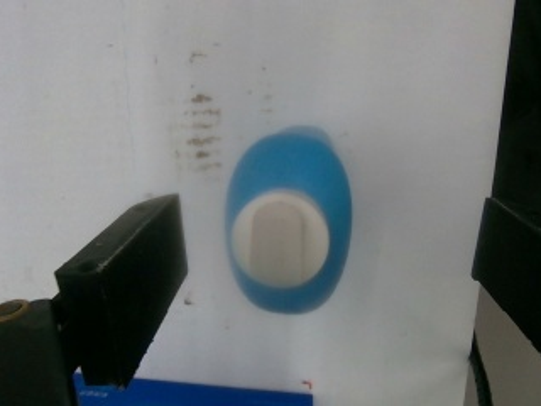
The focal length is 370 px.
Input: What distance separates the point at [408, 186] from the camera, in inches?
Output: 11.6in
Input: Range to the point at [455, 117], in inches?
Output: 11.0in
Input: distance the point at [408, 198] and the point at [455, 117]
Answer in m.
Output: 0.073m
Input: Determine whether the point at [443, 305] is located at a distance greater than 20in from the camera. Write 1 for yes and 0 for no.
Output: 0
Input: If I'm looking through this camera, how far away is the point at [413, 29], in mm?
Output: 272mm
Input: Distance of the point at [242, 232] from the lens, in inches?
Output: 4.7in
